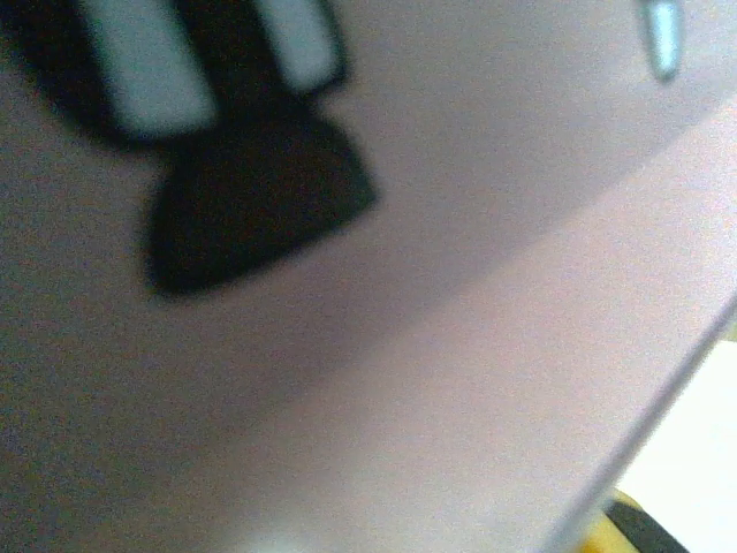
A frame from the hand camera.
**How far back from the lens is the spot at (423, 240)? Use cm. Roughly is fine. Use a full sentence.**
The spot at (423, 240) appears at a camera distance of 13 cm.

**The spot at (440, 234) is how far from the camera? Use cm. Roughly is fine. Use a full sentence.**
The camera is separated from the spot at (440, 234) by 14 cm.

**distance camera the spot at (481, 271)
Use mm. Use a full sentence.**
The range from the camera to the spot at (481, 271) is 147 mm.

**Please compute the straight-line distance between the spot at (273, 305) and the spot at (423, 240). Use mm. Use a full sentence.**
A string stretched from the spot at (273, 305) to the spot at (423, 240) would measure 49 mm.

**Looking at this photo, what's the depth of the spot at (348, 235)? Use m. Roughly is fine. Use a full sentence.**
Measured from the camera, the spot at (348, 235) is 0.12 m away.

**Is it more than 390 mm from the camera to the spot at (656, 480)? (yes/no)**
no

